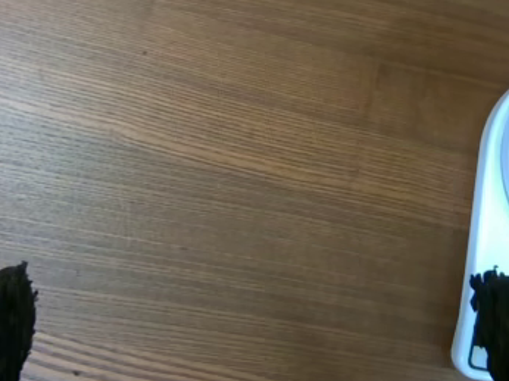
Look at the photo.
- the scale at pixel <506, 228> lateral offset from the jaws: Right 156 mm.
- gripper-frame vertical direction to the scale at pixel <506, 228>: Down.
